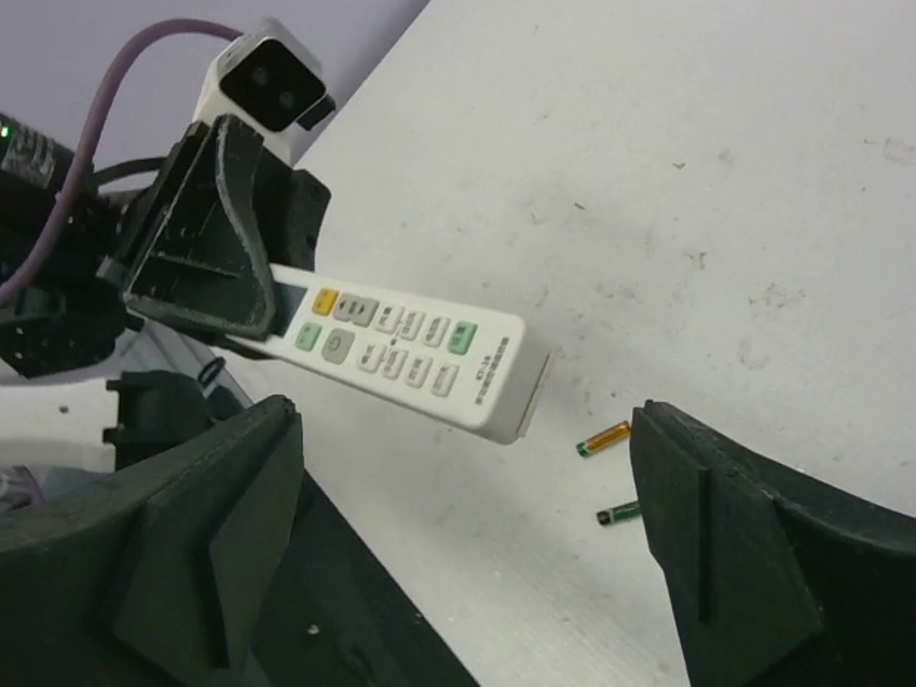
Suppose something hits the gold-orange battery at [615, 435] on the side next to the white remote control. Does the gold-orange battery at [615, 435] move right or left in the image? right
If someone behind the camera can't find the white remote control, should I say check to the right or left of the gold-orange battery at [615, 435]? left
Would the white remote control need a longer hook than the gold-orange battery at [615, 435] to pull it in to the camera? no
